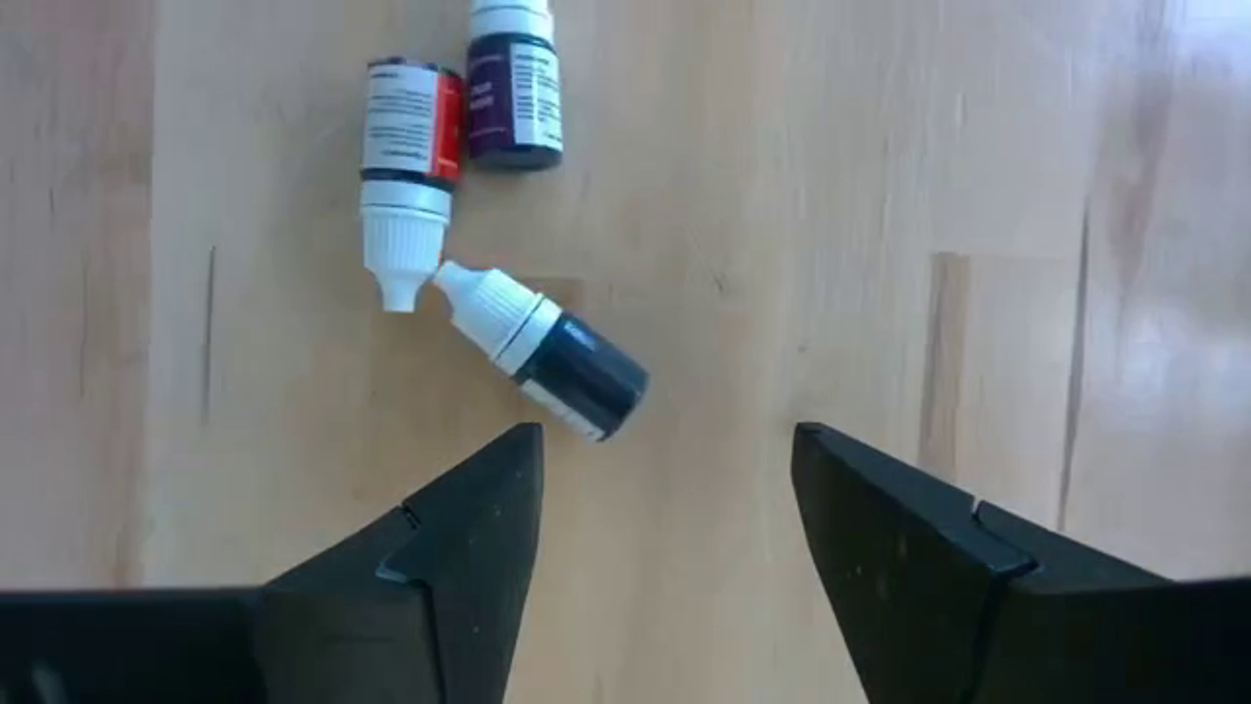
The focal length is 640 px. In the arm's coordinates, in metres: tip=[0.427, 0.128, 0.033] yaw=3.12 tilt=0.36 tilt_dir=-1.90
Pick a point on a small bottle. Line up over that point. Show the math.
Small bottle: at (571, 370)
Where the gripper would land: (649, 427)
Offset right in the image ~ -0.019 m
Offset up in the image ~ 0.015 m
Image right, in the arm's axes = (cos(yaw), sin(yaw)) = (cos(3.12), sin(3.12)) = (-1.000, 0.022)
Image up, in the arm's axes = (-sin(yaw), cos(yaw)) = (-0.022, -1.000)
Move = offset right * image right + offset up * image up = -0.019 * (-1.000, 0.022) + 0.015 * (-0.022, -1.000) = (0.019, -0.015) m
Goal = tip + move = (0.427, 0.128) + (0.019, -0.015) = (0.446, 0.113) m
Distance to move = sqrt(0.019**2 + (-0.015)**2) = 0.024 m
Lined up before moving (within 0.02 m)? 0.024 >= 0.02, so no
